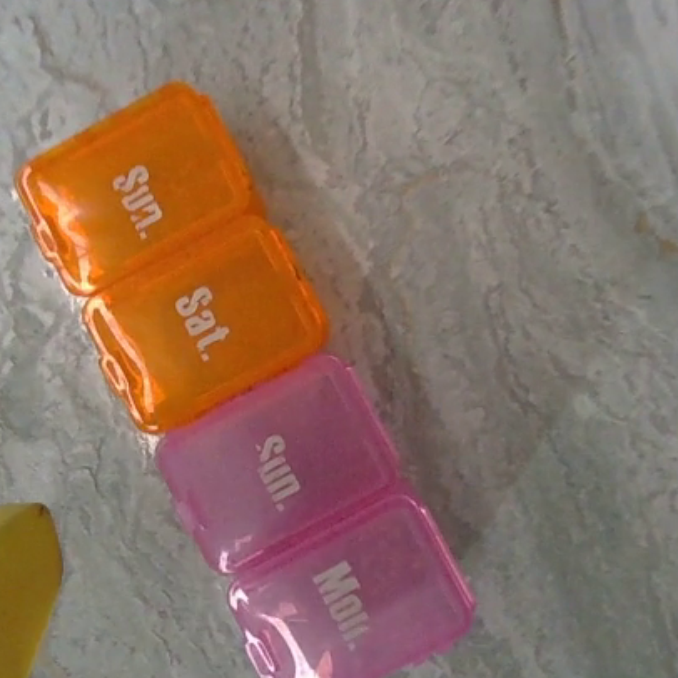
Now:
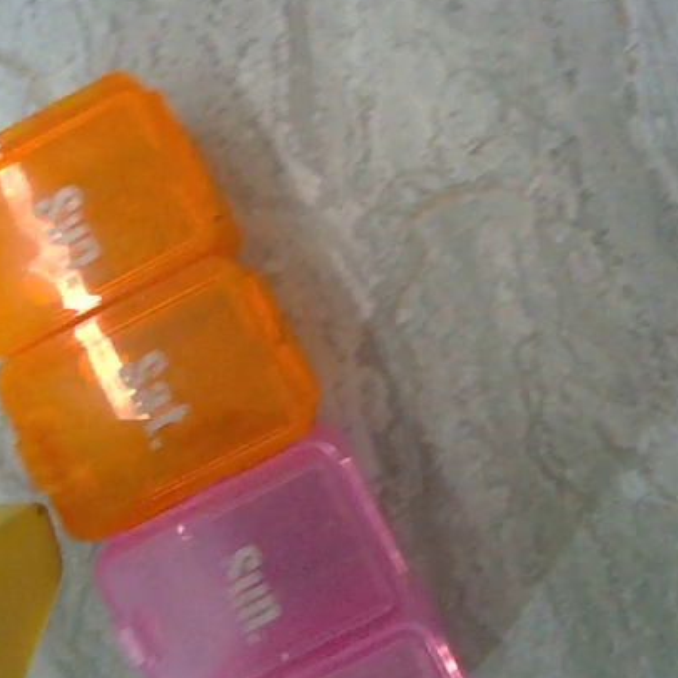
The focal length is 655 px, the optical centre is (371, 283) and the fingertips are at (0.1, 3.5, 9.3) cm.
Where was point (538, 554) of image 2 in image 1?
[509, 464]
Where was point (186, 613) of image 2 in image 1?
[227, 489]
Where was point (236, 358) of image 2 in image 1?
[265, 291]
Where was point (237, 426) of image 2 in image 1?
[266, 344]
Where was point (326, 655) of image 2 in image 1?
[337, 520]
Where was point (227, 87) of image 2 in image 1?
[254, 96]
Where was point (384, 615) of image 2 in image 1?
[382, 488]
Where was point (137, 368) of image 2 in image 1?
[190, 300]
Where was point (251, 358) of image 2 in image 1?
[276, 291]
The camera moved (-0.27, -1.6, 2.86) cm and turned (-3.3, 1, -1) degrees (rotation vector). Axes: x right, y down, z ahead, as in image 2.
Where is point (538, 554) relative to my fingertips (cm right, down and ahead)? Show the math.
In image 1: (509, 464)
Lens distortion: small
Without the rotation = (509, 464) rotated by (3.3, -1, 1) degrees = (492, 426)
Parallax in y = 426 - 554 = -128 px
Pixels from centre = 426 - 283 = 143 px
Depth = (focal length * move down - pixels from centre * move ahead) / parallax = (655 * (-1.6) - 143 * 2.86) / (-128) = (-1048 - 408.98) / (-128) = -1456.98 / (-128) = 11.4 cm
Right of the camera = (x - centre x) * depth / focal length = (538 - 371) * 11.4 / 655 = 2.9 cm
Down from the camera = (y - centre y) * depth / focal length = (554 - 283) * 11.4 / 655 = 4.7 cm
Offset = (right, down, depth) - fingertips = (2.9, 4.7, 11.4) - (0.1, 3.5, 9.3) = (2.8, 1.2, 2.1) cm
If I closed now, would that point be between the fingertips? no
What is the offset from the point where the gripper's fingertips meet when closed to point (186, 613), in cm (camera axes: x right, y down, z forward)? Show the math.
In image 1: (227, 489)
Lens distortion: small
Without the rotation = (227, 489) rotated by (3.3, -1, 1) degrees = (214, 446)
Parallax in y = 446 - 613 = -167 px
Pixels from centre = 446 - 283 = 163 px
Depth = (focal length * move down - pixels from centre * move ahead) / parallax = (655 * (-1.6) - 163 * 2.86) / (-167) = (-1048 - 466.18) / (-167) = -1514.18 / (-167) = 9.1 cm
Right of the camera = (x - centre x) * depth / focal length = (186 - 371) * 9.1 / 655 = -2.6 cm
Down from the camera = (y - centre y) * depth / focal length = (613 - 283) * 9.1 / 655 = 4.6 cm
Offset = (right, down, depth) - fingertips = (-2.6, 4.6, 9.1) - (0.1, 3.5, 9.3) = (-2.7, 1.1, -0.2) cm
If I closed now, would that point be between the fingertips? maybe
